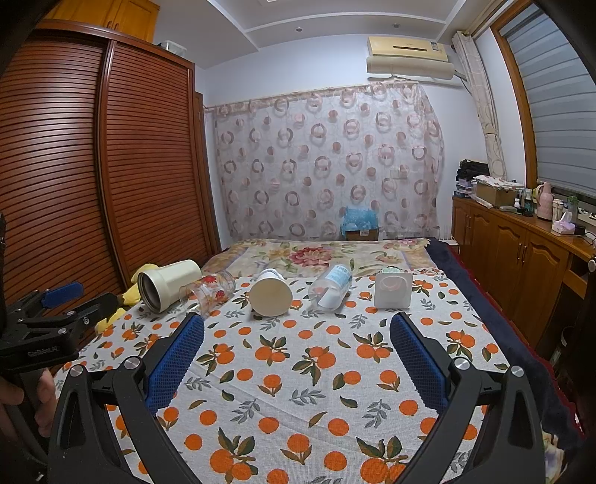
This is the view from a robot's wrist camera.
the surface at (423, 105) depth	1624 millimeters
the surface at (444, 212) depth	1938 millimeters
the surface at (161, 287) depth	377 millimeters
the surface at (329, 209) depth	2206 millimeters
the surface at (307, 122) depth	1965 millimeters
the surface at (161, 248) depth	1053 millimeters
